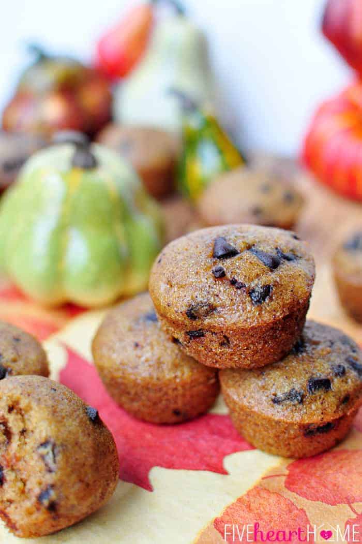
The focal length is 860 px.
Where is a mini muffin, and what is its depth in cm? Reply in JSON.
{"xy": [234, 293], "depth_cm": 25.3}
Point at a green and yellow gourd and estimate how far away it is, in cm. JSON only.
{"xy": [202, 149], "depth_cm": 45.0}
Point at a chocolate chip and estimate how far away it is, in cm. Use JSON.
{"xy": [48, 454], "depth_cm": 23.8}
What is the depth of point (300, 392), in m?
0.26
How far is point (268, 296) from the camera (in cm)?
25.2
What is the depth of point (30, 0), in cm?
58.3
